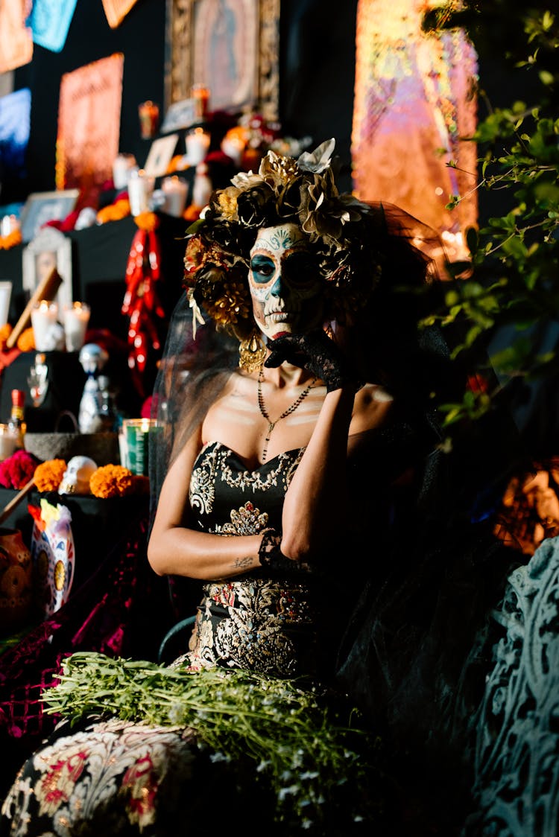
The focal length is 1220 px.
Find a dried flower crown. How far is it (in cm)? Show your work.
Position in the image: (270, 209)
Edges: (184, 272), (367, 204)
Size in the image = √((367 - 184)² + (272 - 204)²) = 195 px
Physical size ≈ 36.5 cm
Distance from the camera = focal length · physical size / size in the image = 1220 · 36.5 / 195 = 228.4 cm
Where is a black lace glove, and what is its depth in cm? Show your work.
Position in the image: (312, 357)
Edges: (271, 342), (355, 375)
Size in the image = √((355 - 271)² + (375 - 342)²) = 90 px
Physical size ≈ 15.7 cm
Distance from the camera = focal length · physical size / size in the image = 1220 · 15.7 / 90 = 212.8 cm
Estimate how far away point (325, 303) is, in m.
2.26
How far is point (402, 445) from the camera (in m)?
2.23
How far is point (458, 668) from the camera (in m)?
1.99
